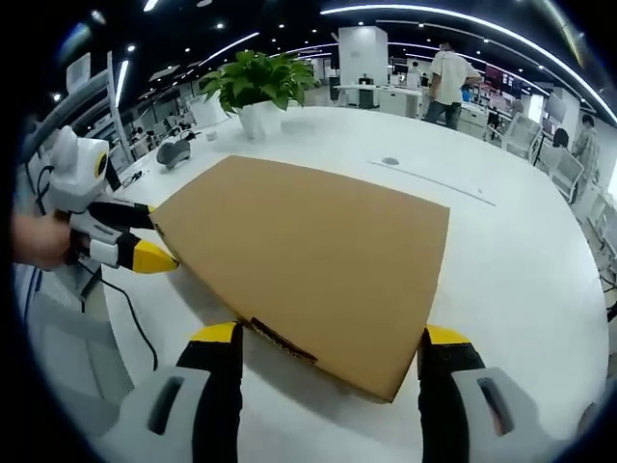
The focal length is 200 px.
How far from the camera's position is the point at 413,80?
12.032ft

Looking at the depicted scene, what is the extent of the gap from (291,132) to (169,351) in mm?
673

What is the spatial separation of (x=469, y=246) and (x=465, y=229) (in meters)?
0.04

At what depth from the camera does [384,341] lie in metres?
0.08

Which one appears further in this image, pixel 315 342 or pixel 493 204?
pixel 493 204

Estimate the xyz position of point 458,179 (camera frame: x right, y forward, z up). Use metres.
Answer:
(0.294, 0.361, 0.122)

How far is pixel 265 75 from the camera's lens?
0.45 metres

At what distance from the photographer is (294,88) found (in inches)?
20.39

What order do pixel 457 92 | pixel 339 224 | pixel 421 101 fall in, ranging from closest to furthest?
pixel 339 224 → pixel 457 92 → pixel 421 101

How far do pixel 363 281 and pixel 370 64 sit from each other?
5832mm

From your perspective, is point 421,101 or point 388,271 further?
point 421,101

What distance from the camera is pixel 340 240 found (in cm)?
12.7

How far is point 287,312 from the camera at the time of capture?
0.317 feet

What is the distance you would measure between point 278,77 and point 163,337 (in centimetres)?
67.1

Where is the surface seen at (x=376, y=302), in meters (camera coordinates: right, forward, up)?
(0.027, 0.097, -0.034)

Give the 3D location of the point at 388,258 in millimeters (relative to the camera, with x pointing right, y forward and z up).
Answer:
(38, 115, -13)

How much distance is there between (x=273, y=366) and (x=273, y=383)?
0.056 ft

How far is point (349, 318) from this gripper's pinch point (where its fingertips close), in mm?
38

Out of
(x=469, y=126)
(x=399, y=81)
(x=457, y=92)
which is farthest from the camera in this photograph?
(x=399, y=81)

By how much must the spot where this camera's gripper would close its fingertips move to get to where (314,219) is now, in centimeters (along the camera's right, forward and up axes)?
(-1.7, 1.4, 6.7)

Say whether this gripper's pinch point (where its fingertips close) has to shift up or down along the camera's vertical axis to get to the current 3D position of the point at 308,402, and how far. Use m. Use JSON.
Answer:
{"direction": "down", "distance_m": 0.085}

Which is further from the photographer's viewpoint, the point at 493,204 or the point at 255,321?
the point at 493,204

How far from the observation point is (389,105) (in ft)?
8.02

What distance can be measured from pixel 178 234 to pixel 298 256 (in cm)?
11.4

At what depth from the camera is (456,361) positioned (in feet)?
0.20

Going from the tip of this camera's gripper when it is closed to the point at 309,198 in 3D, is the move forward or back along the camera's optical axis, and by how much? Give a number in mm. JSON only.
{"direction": "forward", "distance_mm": 31}

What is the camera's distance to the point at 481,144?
0.58 meters
